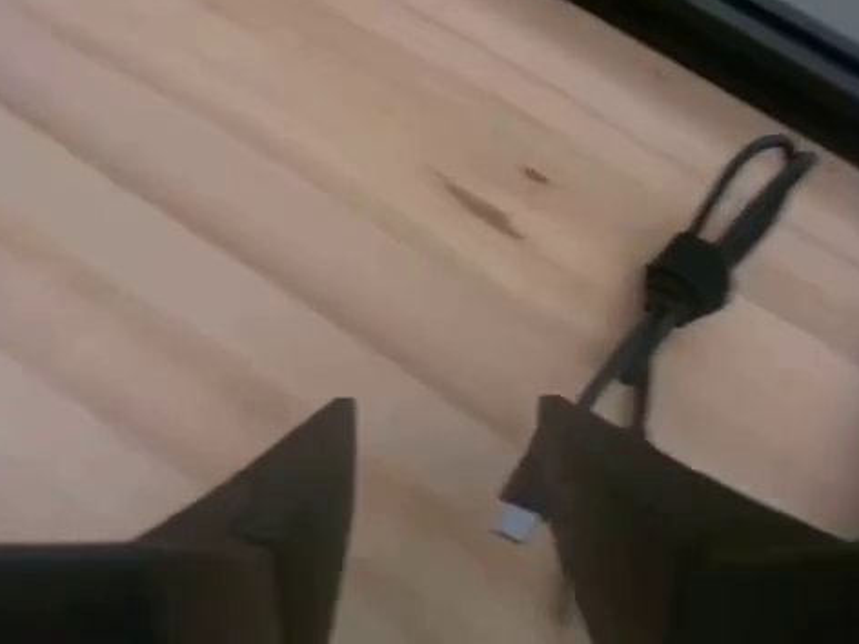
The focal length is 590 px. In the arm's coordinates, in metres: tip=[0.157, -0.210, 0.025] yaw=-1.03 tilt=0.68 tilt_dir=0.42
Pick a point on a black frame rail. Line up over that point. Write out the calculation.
Black frame rail: pixel (838, 99)
Going straight down, the gripper lands at: (423, 442)
Error right in the image ≈ 0.126 m
Error up in the image ≈ 0.104 m
Image right, in the arm's axes = (cos(yaw), sin(yaw)) = (cos(-1.03), sin(-1.03)) = (0.515, -0.857)
Image up, in the arm's axes = (-sin(yaw), cos(yaw)) = (0.857, 0.515)
Move = error right × image right + error up × image up = 0.126 × (0.515, -0.857) + 0.104 × (0.857, 0.515) = (0.154, -0.054) m
New position = tip + move = (0.157, -0.210) + (0.154, -0.054) = (0.311, -0.264) m
Length of the move = √(0.154² + (-0.054)²) = 0.163 m
Lined up before moving (within 0.02 m)? 0.163 ≥ 0.02, so no
